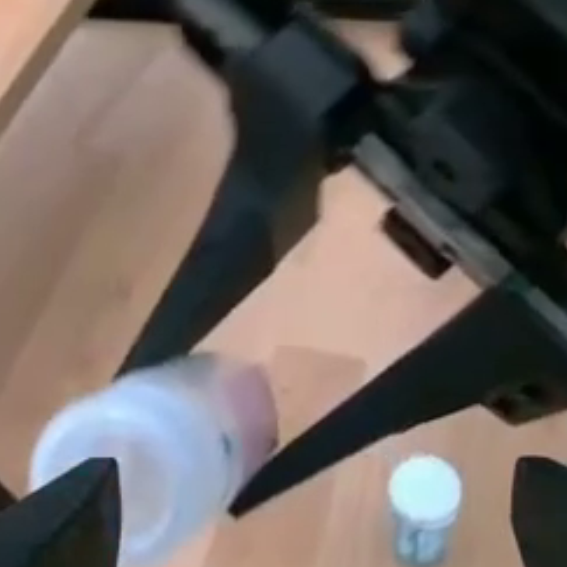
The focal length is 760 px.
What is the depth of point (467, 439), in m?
0.35
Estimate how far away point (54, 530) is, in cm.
8.0
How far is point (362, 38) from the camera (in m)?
0.53
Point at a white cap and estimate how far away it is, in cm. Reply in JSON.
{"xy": [421, 481], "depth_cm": 28.0}
